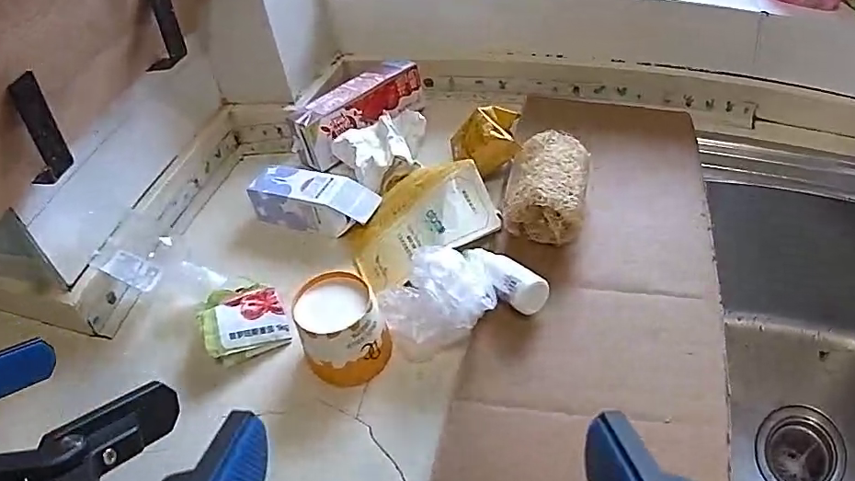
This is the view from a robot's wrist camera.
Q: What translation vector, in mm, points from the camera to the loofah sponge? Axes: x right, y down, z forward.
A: 80, -42, 375
